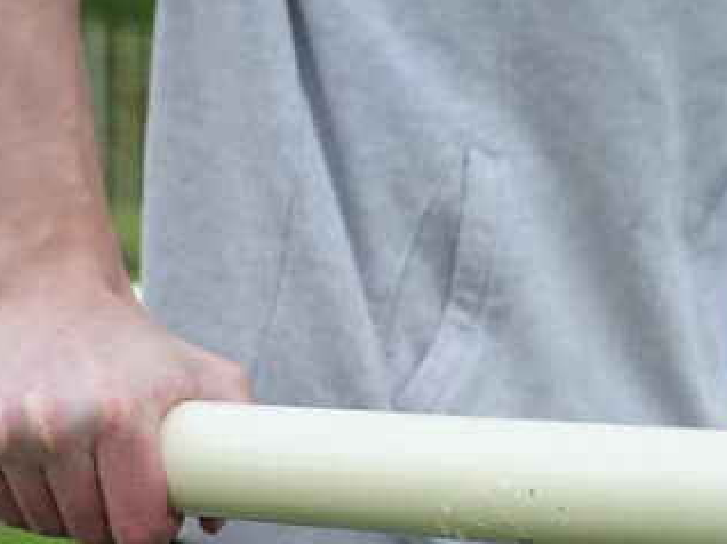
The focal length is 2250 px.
Can you tell how far the shirt pocket seen at (x=446, y=284) is from the camera? Round it.
=> Approximately 41 inches.
